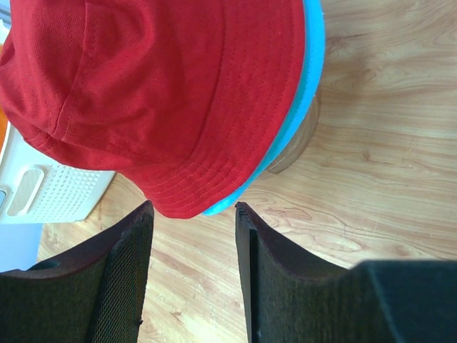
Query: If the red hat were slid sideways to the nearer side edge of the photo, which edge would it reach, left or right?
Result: Left.
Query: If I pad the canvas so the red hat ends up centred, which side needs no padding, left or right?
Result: Right.
